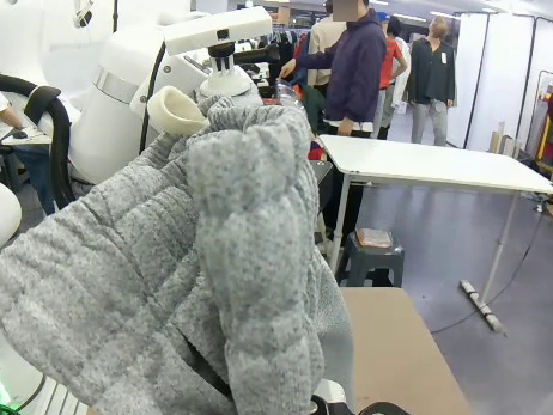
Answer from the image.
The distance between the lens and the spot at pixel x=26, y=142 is 2.18 metres.
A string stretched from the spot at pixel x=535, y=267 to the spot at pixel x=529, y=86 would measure 2.36 metres.
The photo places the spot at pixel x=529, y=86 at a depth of 4.03 metres.
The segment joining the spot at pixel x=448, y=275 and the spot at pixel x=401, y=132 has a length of 2.38 metres.
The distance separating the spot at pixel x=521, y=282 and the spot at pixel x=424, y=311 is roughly 0.86 metres.
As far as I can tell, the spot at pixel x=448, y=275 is 2.58 metres from the camera.
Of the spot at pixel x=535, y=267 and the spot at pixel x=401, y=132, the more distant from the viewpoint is the spot at pixel x=401, y=132.
